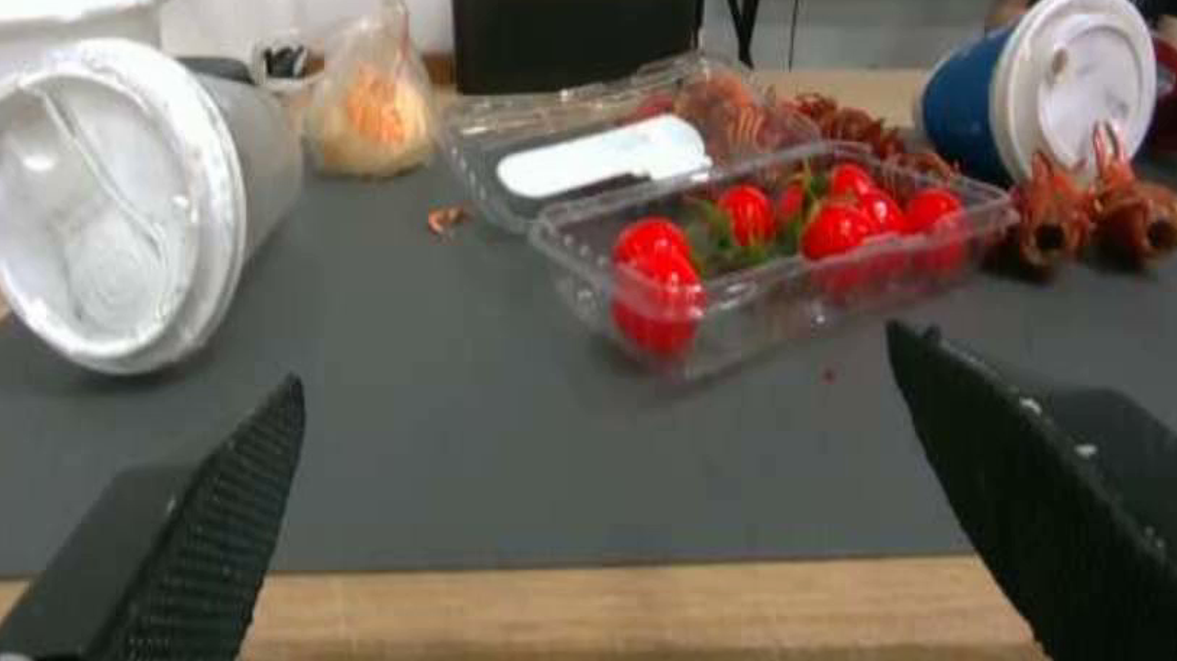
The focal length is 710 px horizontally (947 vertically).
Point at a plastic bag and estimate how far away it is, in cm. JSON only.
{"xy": [371, 113], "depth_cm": 44.1}
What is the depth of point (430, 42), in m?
0.74
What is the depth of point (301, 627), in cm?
17.0
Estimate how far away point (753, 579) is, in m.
0.18
